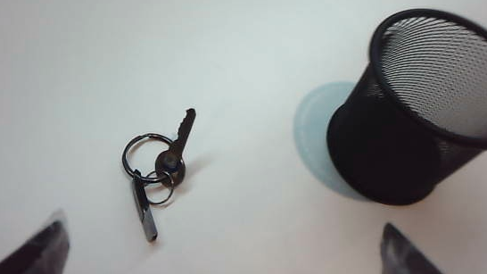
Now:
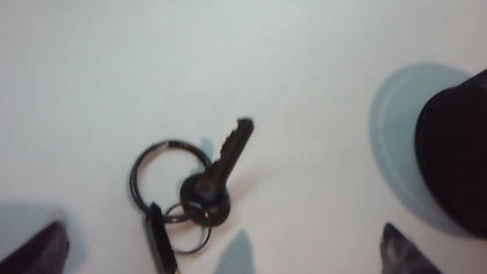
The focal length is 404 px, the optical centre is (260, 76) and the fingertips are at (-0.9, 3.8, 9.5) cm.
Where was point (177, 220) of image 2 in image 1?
[152, 180]
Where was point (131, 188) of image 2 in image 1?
[122, 161]
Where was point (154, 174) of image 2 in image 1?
[139, 156]
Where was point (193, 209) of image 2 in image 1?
[163, 174]
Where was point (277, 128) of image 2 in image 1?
[225, 126]
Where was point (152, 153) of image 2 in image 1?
[138, 143]
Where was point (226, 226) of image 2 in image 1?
[185, 188]
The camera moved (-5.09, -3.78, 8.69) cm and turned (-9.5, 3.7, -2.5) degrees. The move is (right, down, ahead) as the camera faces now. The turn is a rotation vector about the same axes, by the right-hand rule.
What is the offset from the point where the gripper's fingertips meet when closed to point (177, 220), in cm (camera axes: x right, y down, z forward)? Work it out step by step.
Match in image 1: (152, 180)
Lens distortion: small
Corrected for the turn = (152, 180) rotated by (9.5, -3.7, 2.5) degrees = (124, 107)
Parallax in y = 107 - 220 = -113 px
Pixels from centre = 107 - 76 = 31 px
Depth = (focal length · move down - pixels from centre · move ahead) / parallax = (404 · (-3.78) - 31 · 8.69) / (-113) = (-1527.12 - 269.39) / (-113) = -1796.51 / (-113) = 15.9 cm
Right of the camera = (x - centre x) · depth / focal length = (177 - 260) · 15.9 / 404 = -3.3 cm
Down from the camera = (y - centre y) · depth / focal length = (220 - 76) · 15.9 / 404 = 5.7 cm
Offset = (right, down, depth) - fingertips = (-3.3, 5.7, 15.9) - (-0.9, 3.8, 9.5) = (-2.4, 1.9, 6.4) cm
Would closing now pinch that exact spot? no
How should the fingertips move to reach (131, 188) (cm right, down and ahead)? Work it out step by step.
Match in image 1: (122, 161)
Lens distortion: small
Corrected for the turn = (122, 161) rotated by (9.5, -3.7, 2.5) degrees = (93, 87)
Parallax in y = 87 - 188 = -101 px
Pixels from centre = 87 - 76 = 11 px
Depth = (focal length · move down - pixels from centre · move ahead) / parallax = (404 · (-3.78) - 11 · 8.69) / (-101) = (-1527.12 - 95.59) / (-101) = -1622.71 / (-101) = 16.1 cm
Right of the camera = (x - centre x) · depth / focal length = (131 - 260) · 16.1 / 404 = -5.1 cm
Down from the camera = (y - centre y) · depth / focal length = (188 - 76) · 16.1 / 404 = 4.5 cm
Offset = (right, down, depth) - fingertips = (-5.1, 4.5, 16.1) - (-0.9, 3.8, 9.5) = (-4.2, 0.7, 6.6) cm
Would closing now pinch that exact spot? no
